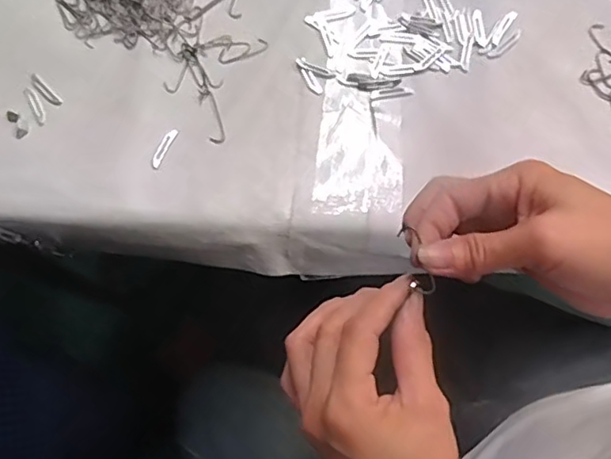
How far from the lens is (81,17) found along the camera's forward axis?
0.486m

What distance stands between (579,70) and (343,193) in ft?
0.713

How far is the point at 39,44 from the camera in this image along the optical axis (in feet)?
1.568

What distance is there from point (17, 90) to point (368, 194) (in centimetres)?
29.6

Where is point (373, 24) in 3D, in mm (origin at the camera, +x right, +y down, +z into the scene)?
(56, -168, 485)

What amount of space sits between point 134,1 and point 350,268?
0.940 ft

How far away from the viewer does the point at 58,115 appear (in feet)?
1.526

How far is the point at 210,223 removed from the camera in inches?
17.38

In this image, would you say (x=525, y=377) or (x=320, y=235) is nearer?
(x=320, y=235)

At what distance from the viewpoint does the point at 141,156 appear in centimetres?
45.6

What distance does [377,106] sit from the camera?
1.538 ft

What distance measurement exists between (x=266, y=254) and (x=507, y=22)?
274mm

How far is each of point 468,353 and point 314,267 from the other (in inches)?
6.41

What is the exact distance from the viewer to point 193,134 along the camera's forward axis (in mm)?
460

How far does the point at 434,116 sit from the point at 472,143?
0.120 ft

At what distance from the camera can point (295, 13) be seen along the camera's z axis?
49.1cm

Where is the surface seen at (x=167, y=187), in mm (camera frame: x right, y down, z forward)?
(-107, -32, 448)

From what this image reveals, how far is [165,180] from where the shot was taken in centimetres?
45.0

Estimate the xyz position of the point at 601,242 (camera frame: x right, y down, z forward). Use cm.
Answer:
(12.8, 0.6, 25.6)
